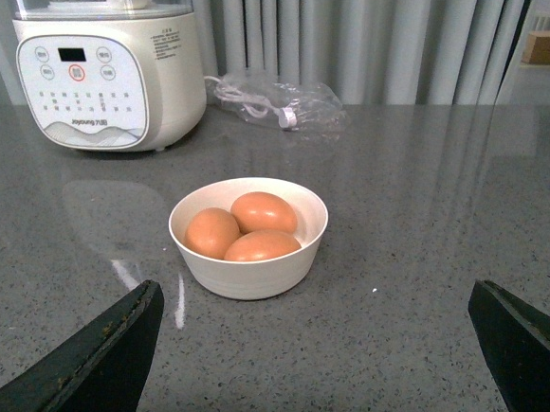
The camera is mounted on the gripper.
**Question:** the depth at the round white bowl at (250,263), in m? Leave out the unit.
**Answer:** 0.237

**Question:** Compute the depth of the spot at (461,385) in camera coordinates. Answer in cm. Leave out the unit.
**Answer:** 21.2

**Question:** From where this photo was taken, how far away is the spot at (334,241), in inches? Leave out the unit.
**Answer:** 13.1

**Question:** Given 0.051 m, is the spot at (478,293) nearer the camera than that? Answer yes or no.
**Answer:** no

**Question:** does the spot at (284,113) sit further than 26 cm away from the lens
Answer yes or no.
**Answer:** yes

